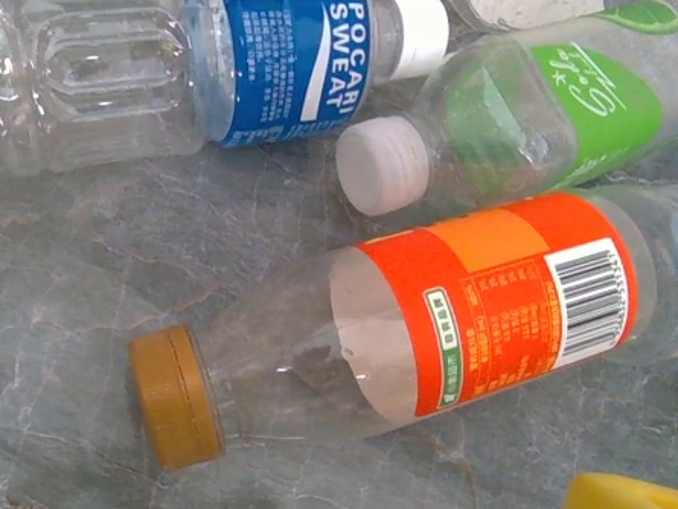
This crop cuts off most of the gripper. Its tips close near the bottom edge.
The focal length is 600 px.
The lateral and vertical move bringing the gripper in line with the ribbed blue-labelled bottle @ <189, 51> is 0.9 inches left and 2.2 inches up.
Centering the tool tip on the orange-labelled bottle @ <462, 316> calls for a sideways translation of 2.1 inches right.
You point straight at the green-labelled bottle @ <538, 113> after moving 3.5 inches right and 1.4 inches up.
